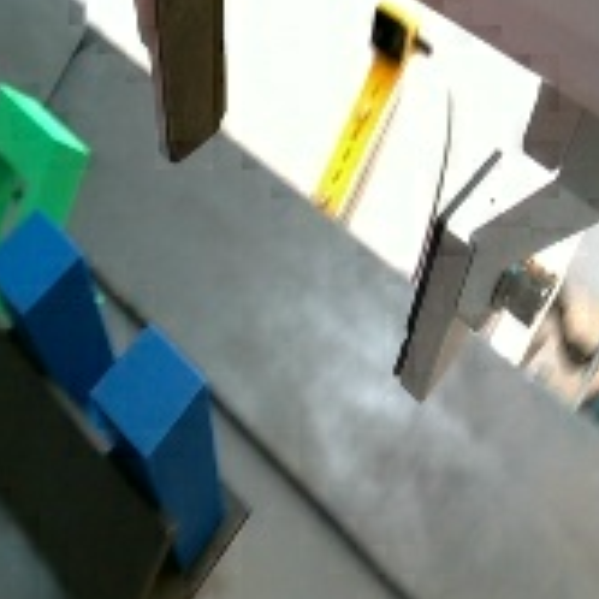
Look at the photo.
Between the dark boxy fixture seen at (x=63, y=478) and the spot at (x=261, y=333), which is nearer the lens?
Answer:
dark boxy fixture seen at (x=63, y=478)
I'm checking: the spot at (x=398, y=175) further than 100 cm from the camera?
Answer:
No.
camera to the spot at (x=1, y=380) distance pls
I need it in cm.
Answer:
23.9
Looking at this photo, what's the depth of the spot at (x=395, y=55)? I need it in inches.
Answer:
23.8
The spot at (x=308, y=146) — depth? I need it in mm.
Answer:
800
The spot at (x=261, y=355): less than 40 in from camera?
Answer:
Yes.
